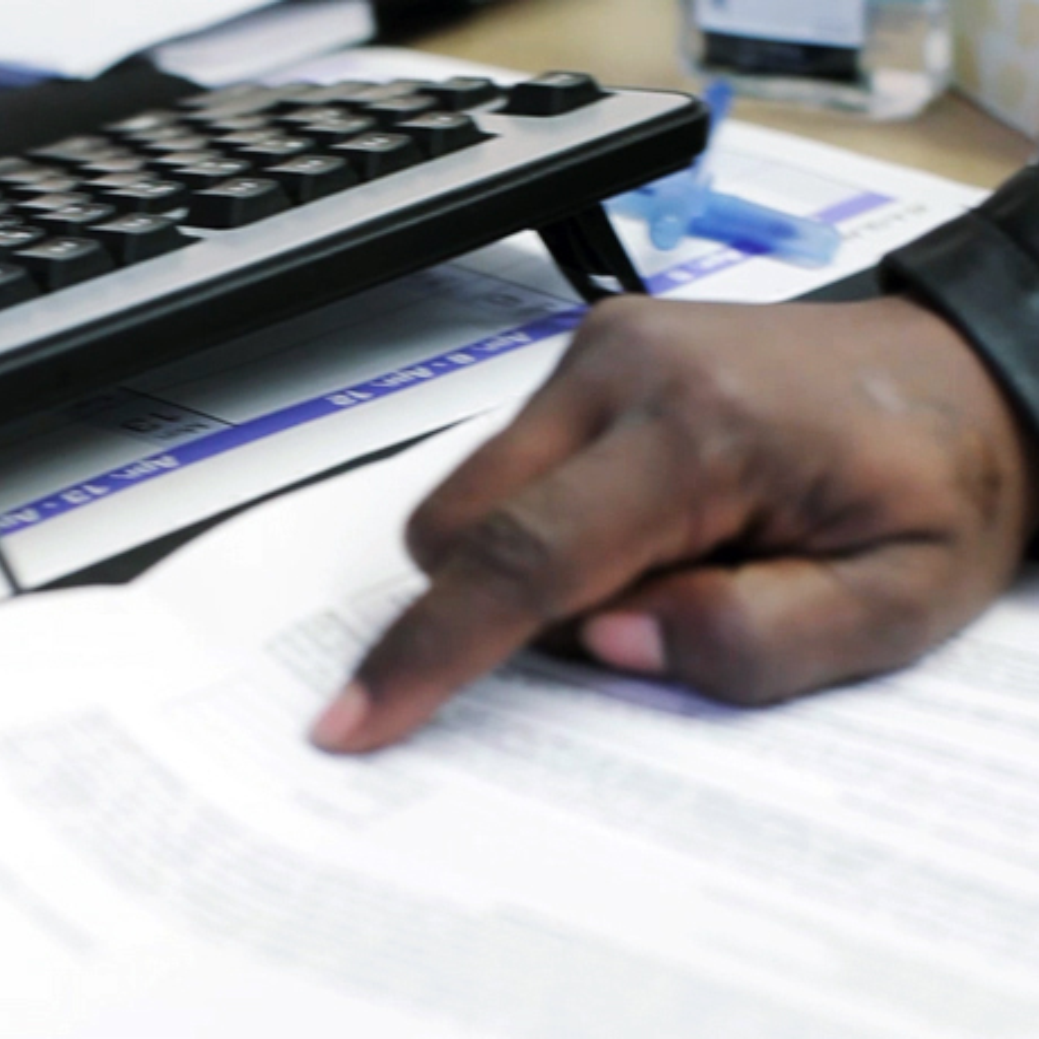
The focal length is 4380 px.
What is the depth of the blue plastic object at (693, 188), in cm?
104.8
